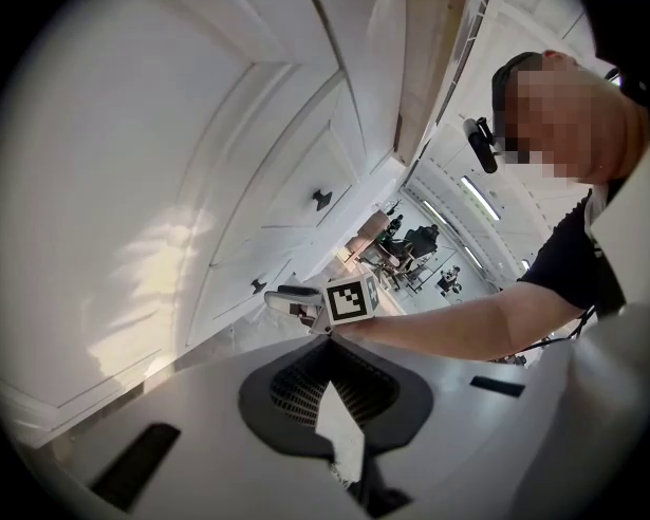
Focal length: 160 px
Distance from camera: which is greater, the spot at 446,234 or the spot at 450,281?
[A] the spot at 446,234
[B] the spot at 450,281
A
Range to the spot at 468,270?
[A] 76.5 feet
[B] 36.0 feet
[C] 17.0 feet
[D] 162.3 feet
C
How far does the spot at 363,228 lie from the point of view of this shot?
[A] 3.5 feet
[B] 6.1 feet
B
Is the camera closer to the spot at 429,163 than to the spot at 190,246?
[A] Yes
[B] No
B
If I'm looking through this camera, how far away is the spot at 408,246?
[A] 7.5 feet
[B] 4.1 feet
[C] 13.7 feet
A
